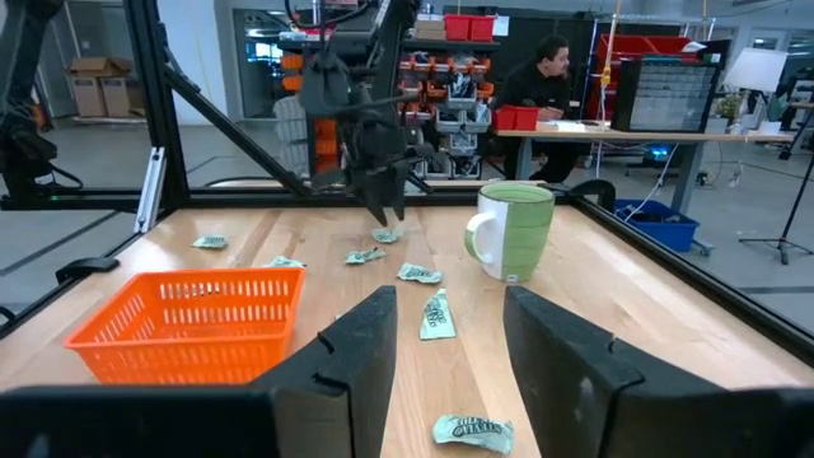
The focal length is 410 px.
**Question:** side-to-side offset of the orange slotted plastic bin located at [219, 305] from fingertips
**Answer:** left: 0.190 metres

**Question:** For the cup located at [510, 224], what's the left/right correction for the gripper?
**Answer:** right: 0.101 metres

**Question:** Please tell me how far I should go up or down in the gripper's own frame to center on the orange slotted plastic bin located at [219, 305].
**Answer:** down: 0.145 metres

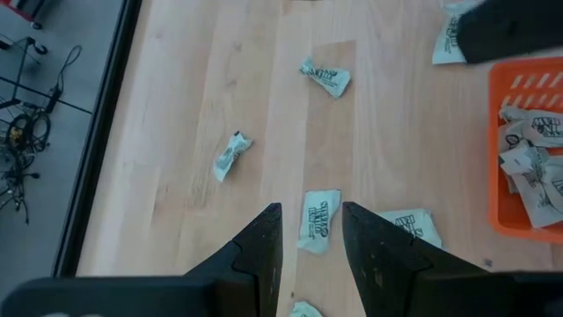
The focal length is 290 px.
**Question:** side-to-side offset of the orange bin located at [524, 80] from fingertips
**Answer:** right: 0.156 metres

**Question:** Please tell me how far I should go up or down in the gripper's own frame to center on the orange bin located at [524, 80].
**Answer:** up: 0.041 metres

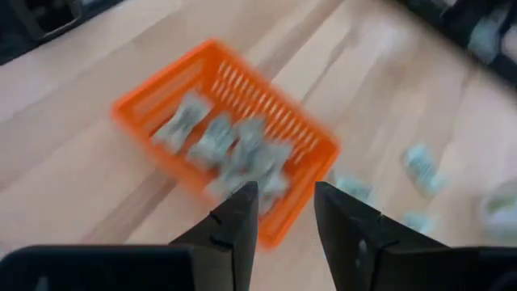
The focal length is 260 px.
**Question:** side-to-side offset of the orange tray located at [211, 71] from fingertips
**Answer:** left: 0.058 metres

**Question:** Please tell me how far I should go up or down in the gripper's own frame to center on the orange tray located at [211, 71].
**Answer:** up: 0.036 metres

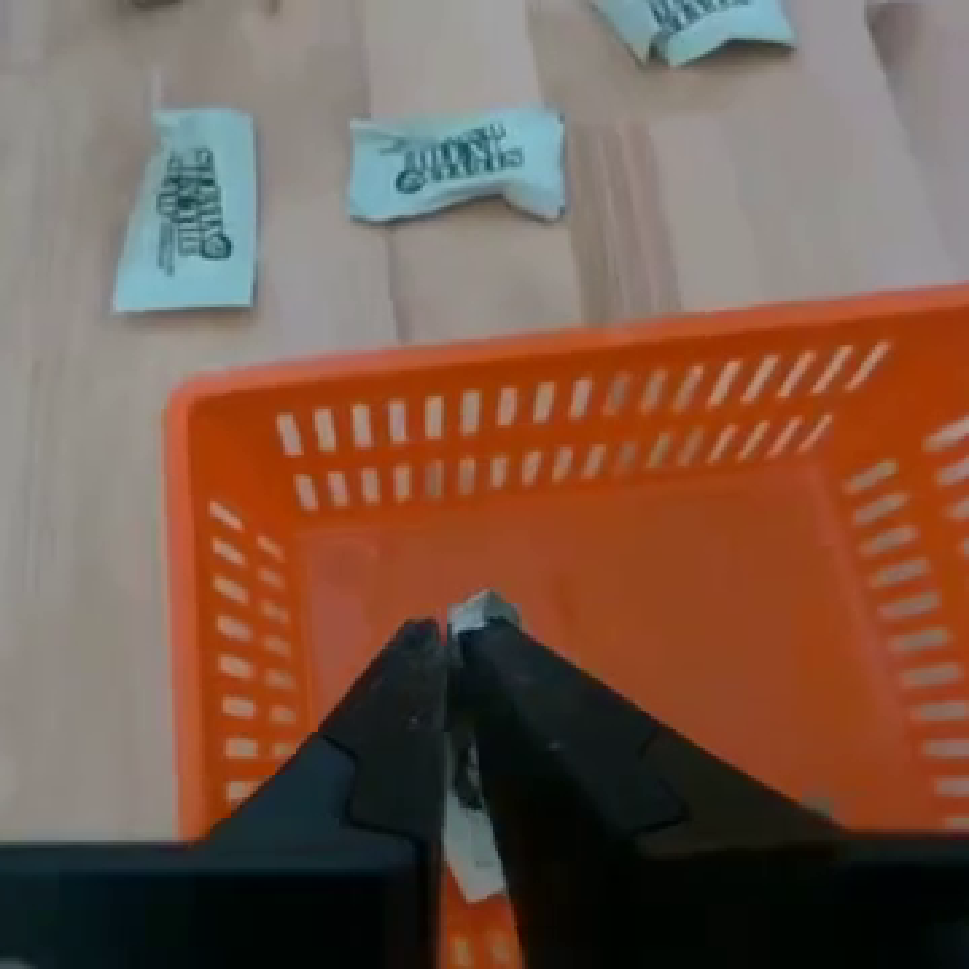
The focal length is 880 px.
**Question:** side-to-side offset of the orange bin located at [771, 496] from fingertips
**Answer:** right: 0.081 metres

